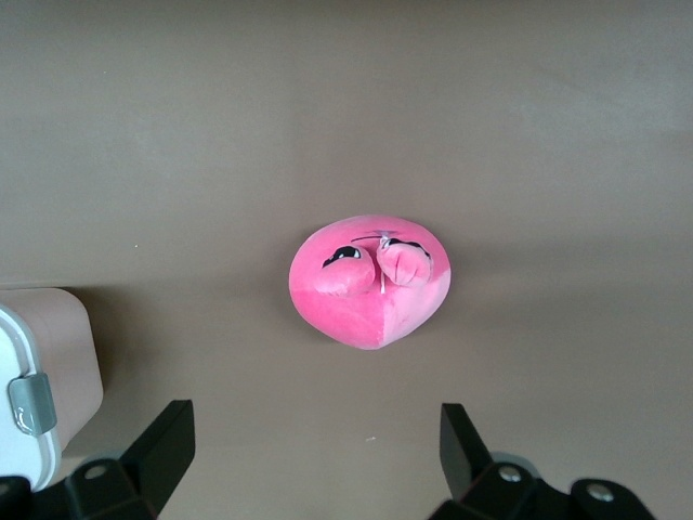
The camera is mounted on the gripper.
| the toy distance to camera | 38.6 centimetres. |
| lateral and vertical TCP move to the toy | Right by 3.2 centimetres and up by 2.0 centimetres. |
